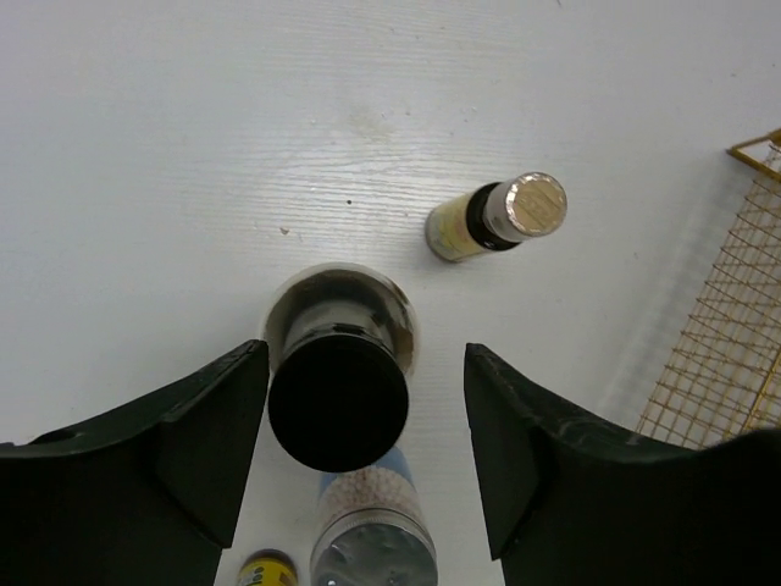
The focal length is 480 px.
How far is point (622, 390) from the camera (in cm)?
37.1
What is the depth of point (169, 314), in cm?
34.0
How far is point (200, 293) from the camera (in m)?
0.341
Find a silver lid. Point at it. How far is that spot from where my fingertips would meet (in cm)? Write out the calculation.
Where the fingertips would meet: pixel (363, 351), depth ≈ 14.9 cm
Silver lid: pixel (525, 206), depth ≈ 20.3 cm
Forward = object depth − fingertip depth = 20.3 − 14.9 = 5.4 cm
Right of the fingertips ≈ 6.6 cm
Down from the fingertips ≈ -5.5 cm
Distance = √(forward² + right² + down²) = √(5.4² + 6.6² + (-5.5)²) = 10.1 cm
